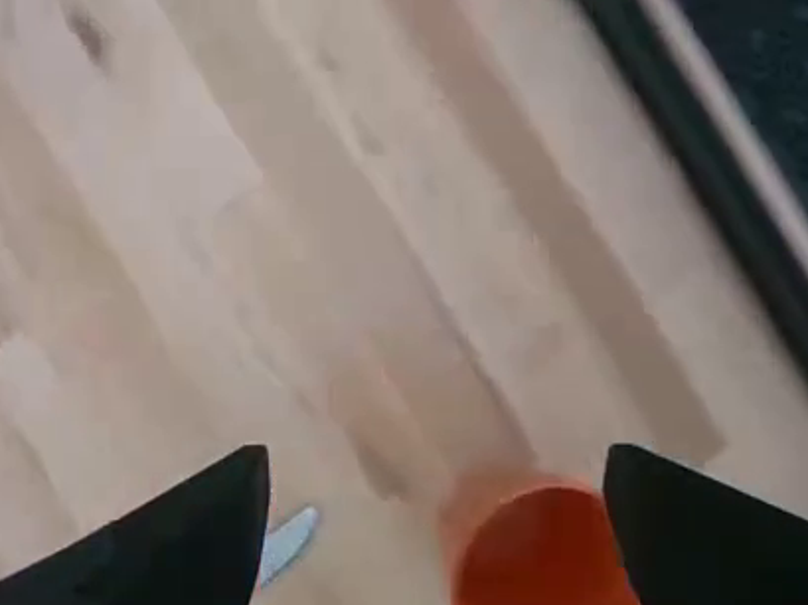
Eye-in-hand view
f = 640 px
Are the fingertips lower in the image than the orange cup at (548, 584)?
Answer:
No.
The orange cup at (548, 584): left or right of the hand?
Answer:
Right.
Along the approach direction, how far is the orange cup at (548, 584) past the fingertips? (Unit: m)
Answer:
0.124 m.
